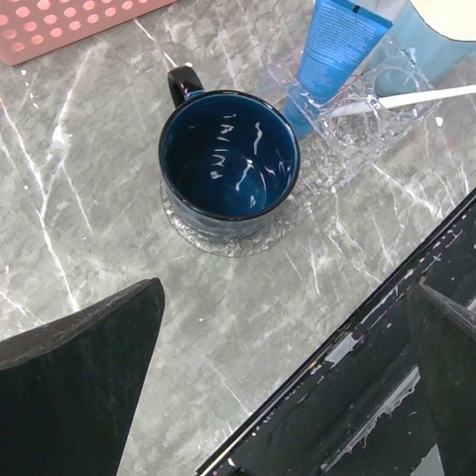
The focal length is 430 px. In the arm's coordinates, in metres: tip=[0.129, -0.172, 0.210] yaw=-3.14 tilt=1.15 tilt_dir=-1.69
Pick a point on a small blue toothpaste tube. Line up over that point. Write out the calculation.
Small blue toothpaste tube: pixel (347, 29)
Where the gripper would land: (226, 321)
Offset right in the image ≈ 0.047 m
Offset up in the image ≈ 0.163 m
Image right, in the arm's axes = (cos(yaw), sin(yaw)) = (cos(-3.14), sin(-3.14)) = (-1.000, -0.002)
Image up, in the arm's axes = (-sin(yaw), cos(yaw)) = (0.002, -1.000)
Move = offset right × image right + offset up × image up = 0.047 × (-1.000, -0.002) + 0.163 × (0.002, -1.000) = (-0.047, -0.163) m
New position = tip + move = (0.129, -0.172) + (-0.047, -0.163) = (0.082, -0.335) m
Distance to move = √((-0.047)² + (-0.163)²) = 0.170 m
Lined up already (within 0.02 m)? 0.170 ≥ 0.02, so no
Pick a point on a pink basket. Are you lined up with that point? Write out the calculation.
Pink basket: pixel (26, 27)
Where the gripper would land: (226, 321)
Offset right in the image ≈ -0.159 m
Offset up in the image ≈ 0.199 m
Image right, in the arm's axes = (cos(yaw), sin(yaw)) = (cos(-3.14), sin(-3.14)) = (-1.000, -0.002)
Image up, in the arm's axes = (-sin(yaw), cos(yaw)) = (0.002, -1.000)
Move = offset right × image right + offset up × image up = -0.159 × (-1.000, -0.002) + 0.199 × (0.002, -1.000) = (0.159, -0.199) m
New position = tip + move = (0.129, -0.172) + (0.159, -0.199) = (0.288, -0.371) m
Distance to move = √(0.159² + (-0.199)²) = 0.255 m
Lined up (within 0.02 m)? 0.255 ≥ 0.02, so no
